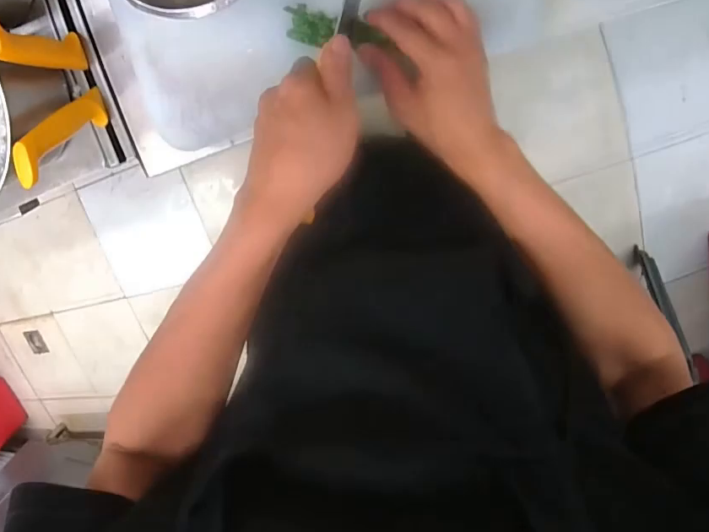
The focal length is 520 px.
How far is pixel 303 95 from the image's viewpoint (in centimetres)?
32.6

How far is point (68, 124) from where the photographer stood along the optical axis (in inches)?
17.10

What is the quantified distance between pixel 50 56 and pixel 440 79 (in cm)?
36.0

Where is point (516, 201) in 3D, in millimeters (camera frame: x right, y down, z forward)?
(121, -44, 368)

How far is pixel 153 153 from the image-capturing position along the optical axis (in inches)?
19.87

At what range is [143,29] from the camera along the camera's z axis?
41.8 cm

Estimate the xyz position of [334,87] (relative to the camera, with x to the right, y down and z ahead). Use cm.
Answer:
(-1.2, -11.9, 33.2)

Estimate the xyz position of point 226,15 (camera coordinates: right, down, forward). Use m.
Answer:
(-0.110, -0.220, 0.408)

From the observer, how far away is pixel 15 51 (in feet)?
1.174

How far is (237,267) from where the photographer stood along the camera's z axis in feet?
1.081

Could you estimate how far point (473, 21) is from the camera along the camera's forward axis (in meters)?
0.355

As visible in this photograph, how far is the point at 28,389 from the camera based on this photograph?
1932 mm

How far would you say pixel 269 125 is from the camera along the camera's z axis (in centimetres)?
33.3
